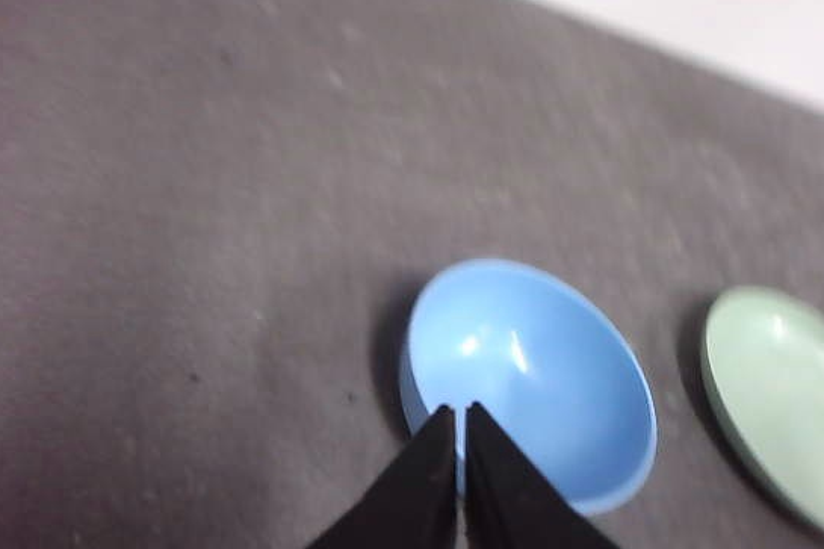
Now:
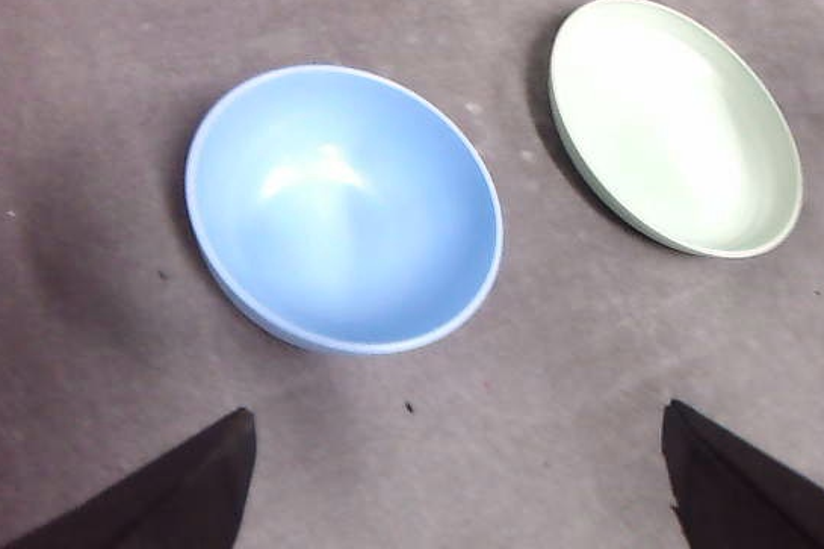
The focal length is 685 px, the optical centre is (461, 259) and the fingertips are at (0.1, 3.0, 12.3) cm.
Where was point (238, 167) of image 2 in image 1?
[441, 327]
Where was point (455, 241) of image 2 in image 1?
[608, 440]
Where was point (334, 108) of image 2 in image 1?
[528, 305]
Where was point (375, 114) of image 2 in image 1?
[559, 319]
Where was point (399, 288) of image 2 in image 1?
[547, 468]
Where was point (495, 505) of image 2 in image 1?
out of view
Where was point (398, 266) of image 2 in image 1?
[548, 451]
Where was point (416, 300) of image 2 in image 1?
[564, 479]
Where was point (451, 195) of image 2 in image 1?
[609, 403]
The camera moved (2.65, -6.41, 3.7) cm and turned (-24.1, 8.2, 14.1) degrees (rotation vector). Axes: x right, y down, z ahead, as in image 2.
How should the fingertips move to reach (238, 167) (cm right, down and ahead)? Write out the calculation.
Match in image 1: (441, 327)
Lens distortion: small
With the camera's turn undone = (441, 327) rotated by (24.1, -8.2, -14.1) degrees = (319, 48)
Shift in y = 48 - 167 = -119 px
Pixels from centre = 48 - 259 = -211 px
Depth = (focal length * move down - pixels from centre * move ahead) / shift = (685 * (-6.41) - (-211) * 3.7) / (-119) = (-4390.85 - (-780.7)) / (-119) = -3610.15 / (-119) = 30.3 cm
Right of the camera = (x - centre x) * depth / focal length = (238 - 461) * 30.3 / 685 = -9.9 cm
Down from the camera = (y - centre y) * depth / focal length = (167 - 259) * 30.3 / 685 = -4.1 cm
Offset = (right, down, depth) - fingertips = (-9.9, -4.1, 30.3) - (0.1, 3.0, 12.3) = (-10.0, -7.1, 18.0) cm
If I closed now, would that point be between the fingertips? no
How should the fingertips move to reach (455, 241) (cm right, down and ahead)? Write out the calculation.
Match in image 1: (608, 440)
Lens distortion: small
With the camera's turn undone = (608, 440) rotated by (24.1, -8.2, -14.1) degrees = (509, 120)
Shift in y = 120 - 241 = -121 px
Pixels from centre = 120 - 259 = -139 px
Depth = (focal length * move down - pixels from centre * move ahead) / shift = (685 * (-6.41) - (-139) * 3.7) / (-121) = (-4390.85 - (-514.3)) / (-121) = -3876.55 / (-121) = 32.0 cm
Right of the camera = (x - centre x) * depth / focal length = (455 - 461) * 32.0 / 685 = -0.3 cm
Down from the camera = (y - centre y) * depth / focal length = (241 - 259) * 32.0 / 685 = -0.8 cm
Offset = (right, down, depth) - fingertips = (-0.3, -0.8, 32.0) - (0.1, 3.0, 12.3) = (-0.4, -3.8, 19.7) cm
If I closed now, would that point be between the fingertips? no
